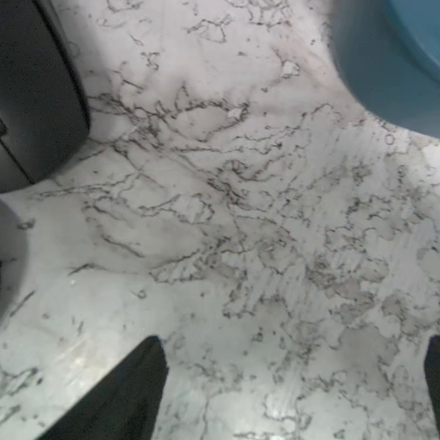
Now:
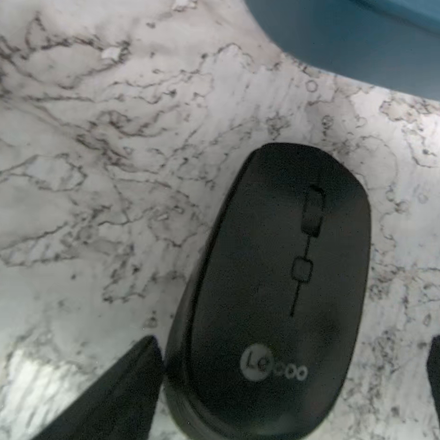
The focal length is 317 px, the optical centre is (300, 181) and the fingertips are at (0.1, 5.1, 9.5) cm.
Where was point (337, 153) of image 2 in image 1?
[410, 198]
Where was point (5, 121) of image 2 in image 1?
[159, 167]
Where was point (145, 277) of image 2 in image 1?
[254, 298]
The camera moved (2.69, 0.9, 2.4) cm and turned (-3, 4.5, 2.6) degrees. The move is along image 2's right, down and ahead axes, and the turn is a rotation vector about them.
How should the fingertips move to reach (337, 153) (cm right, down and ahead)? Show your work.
Match in image 1: (410, 198)
Lens distortion: small
Without the rotation = (410, 198) rotated by (3, -4.5, -2.6) degrees = (383, 177)
Parallax in x = 383 - 337 = 46 px
Pixels from centre = 383 - 300 = 83 px
Depth = (focal length * move right - pixels from centre * move ahead) / parallax = (317 * 2.69 - 83 * 2.4) / 46 = (852.73 - 199.2) / 46 = 653.53 / 46 = 14.2 cm
Right of the camera = (x - centre x) * depth / focal length = (337 - 300) * 14.2 / 317 = 1.7 cm
Down from the camera = (y - centre y) * depth / focal length = (153 - 181) * 14.2 / 317 = -1.3 cm
Offset = (right, down, depth) - fingertips = (1.7, -1.3, 14.2) - (0.1, 5.1, 9.5) = (1.6, -6.4, 4.7) cm
Between the fingers? no
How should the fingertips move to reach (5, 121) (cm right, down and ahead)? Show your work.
Match in image 1: (159, 167)
Lens distortion: small
Without the rotation = (159, 167) rotated by (3, -4.5, -2.6) degrees = (127, 157)
Parallax in x = 127 - 5 = 122 px
Pixels from centre = 127 - 300 = -173 px
Depth = (focal length * move right - pixels from centre * move ahead) / parallax = (317 * 2.69 - (-173) * 2.4) / 122 = (852.73 - (-415.2)) / 122 = 1267.93 / 122 = 10.4 cm
Right of the camera ~ -9.7 cm
Down from the camera ~ -1.8 cm
Offset = (right, down, depth) - fingertips = (-9.7, -1.8, 10.4) - (0.1, 5.1, 9.5) = (-9.8, -6.9, 0.9) cm
Between the fingers? no
